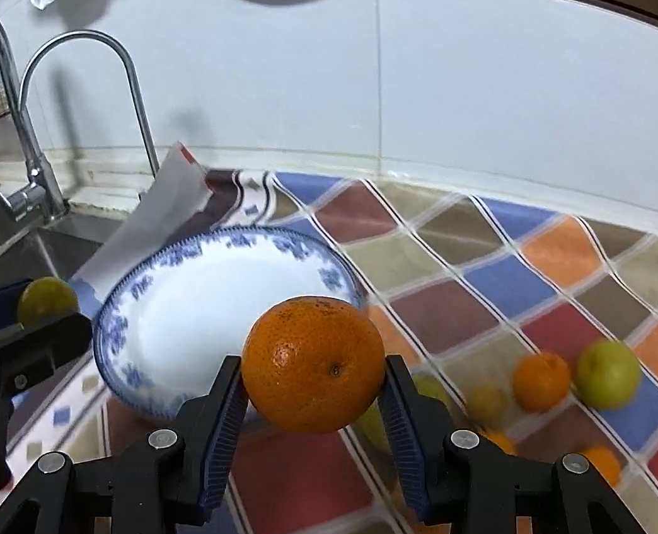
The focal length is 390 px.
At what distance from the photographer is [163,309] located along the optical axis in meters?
0.31

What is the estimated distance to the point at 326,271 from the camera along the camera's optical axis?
0.33 metres

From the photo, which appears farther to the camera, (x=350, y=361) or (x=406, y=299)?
(x=406, y=299)

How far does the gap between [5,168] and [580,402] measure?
104.7 centimetres

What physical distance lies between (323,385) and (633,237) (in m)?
0.38

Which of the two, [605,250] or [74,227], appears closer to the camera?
[605,250]

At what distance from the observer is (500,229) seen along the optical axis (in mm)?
353

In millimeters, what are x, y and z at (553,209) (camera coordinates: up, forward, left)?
(56, 337, -222)

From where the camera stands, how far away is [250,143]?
1.427 ft

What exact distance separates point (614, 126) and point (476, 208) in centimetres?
17.0

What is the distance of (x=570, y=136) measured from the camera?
307mm

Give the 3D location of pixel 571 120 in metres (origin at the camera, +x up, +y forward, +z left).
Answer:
(0.137, 0.298, -0.231)

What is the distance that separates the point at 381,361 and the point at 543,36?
0.33 meters

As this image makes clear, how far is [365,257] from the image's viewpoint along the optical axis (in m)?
0.36

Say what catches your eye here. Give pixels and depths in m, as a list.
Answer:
- plate [155, 325]: 0.296 m
- green fruit [45, 300]: 0.126 m
- chequered cloth [622, 306]: 0.288 m
- green apple [609, 372]: 0.195 m

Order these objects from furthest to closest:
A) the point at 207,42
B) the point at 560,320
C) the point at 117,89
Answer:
the point at 117,89 > the point at 207,42 > the point at 560,320

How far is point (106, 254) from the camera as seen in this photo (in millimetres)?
339

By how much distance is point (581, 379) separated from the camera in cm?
21.4
